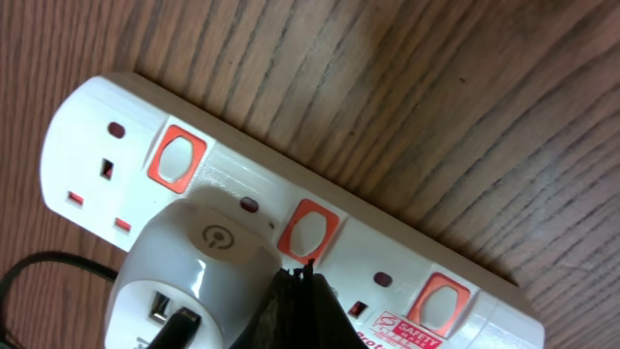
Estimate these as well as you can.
Q1. Is it pixel <189, 186> or pixel <138, 287> that's farther from the camera?
A1. pixel <189, 186>

Q2. Checking: how far is pixel <307, 171> from my camera right now? [centimeters] Digits only.
A2. 12.5

Q3. How far does the camera sit from pixel <137, 184>? [centimeters] Digits only.
A3. 12.0

